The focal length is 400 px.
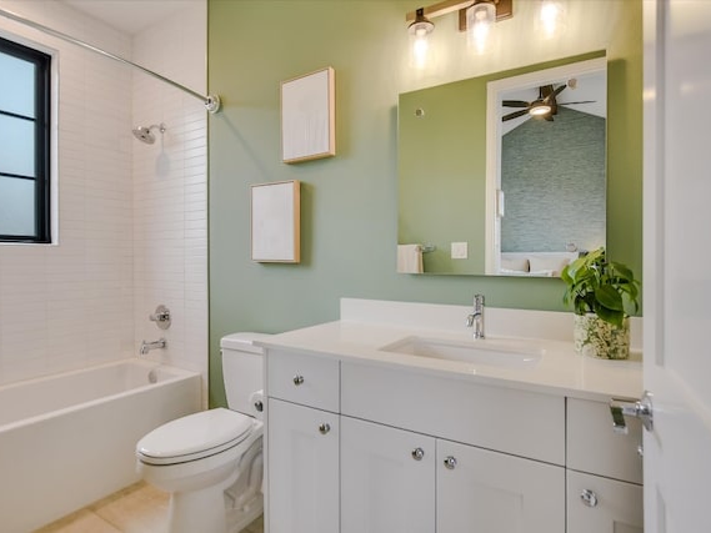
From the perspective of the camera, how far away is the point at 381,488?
1.13 m

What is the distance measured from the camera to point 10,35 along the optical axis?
214cm

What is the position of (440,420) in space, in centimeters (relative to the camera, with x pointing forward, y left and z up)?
(104, -22, -40)

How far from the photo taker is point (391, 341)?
1387 mm

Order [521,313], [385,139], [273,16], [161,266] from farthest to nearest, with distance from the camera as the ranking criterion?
[161,266] > [273,16] > [385,139] > [521,313]

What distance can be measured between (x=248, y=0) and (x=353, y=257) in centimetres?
148

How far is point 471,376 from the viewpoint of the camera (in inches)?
38.4

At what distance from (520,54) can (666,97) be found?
97cm

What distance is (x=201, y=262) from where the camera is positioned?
2326mm

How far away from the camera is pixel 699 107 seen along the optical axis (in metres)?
0.45

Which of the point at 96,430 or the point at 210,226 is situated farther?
the point at 210,226

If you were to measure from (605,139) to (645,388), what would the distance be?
2.88ft

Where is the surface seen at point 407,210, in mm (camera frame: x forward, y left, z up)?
(1627, -216, 230)

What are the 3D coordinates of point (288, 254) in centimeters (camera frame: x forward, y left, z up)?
(194, 33, 6)

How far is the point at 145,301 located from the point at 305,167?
4.96 feet

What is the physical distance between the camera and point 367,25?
5.65 ft

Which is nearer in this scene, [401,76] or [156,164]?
[401,76]

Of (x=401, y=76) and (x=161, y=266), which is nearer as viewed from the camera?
(x=401, y=76)

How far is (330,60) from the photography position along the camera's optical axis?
6.02 ft

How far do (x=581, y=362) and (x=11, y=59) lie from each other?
122 inches

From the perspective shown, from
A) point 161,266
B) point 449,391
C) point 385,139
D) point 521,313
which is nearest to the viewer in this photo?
point 449,391

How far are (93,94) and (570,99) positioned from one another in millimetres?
2617

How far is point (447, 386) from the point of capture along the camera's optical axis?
1.03 meters
